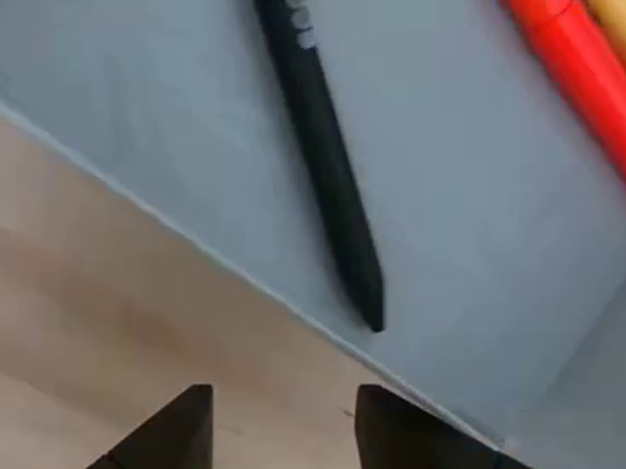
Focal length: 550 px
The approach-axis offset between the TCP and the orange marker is 0.048 m.
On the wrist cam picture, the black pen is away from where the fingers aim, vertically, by 0.043 m up.
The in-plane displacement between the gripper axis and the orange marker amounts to 0.078 m to the right and 0.056 m up.
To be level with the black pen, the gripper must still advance 0.032 m.
